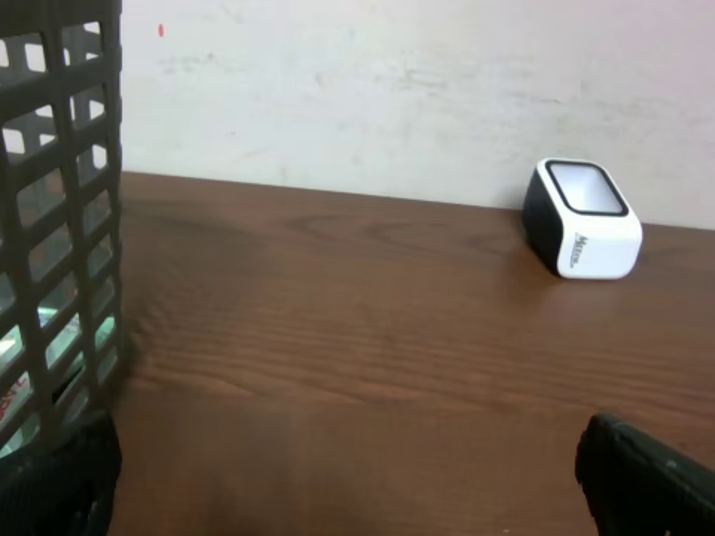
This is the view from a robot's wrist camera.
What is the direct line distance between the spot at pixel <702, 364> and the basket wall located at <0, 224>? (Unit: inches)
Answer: I get 18.6 in.
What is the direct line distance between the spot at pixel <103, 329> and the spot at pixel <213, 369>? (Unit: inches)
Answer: I get 3.4 in.
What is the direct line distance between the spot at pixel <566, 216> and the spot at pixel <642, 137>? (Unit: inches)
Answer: I get 8.2 in.
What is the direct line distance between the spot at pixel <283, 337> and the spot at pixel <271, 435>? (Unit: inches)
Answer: I get 3.6 in.
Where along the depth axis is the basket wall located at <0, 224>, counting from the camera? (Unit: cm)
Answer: Around 14.9 cm.
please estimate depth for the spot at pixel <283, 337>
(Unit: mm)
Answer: Looks like 372 mm.
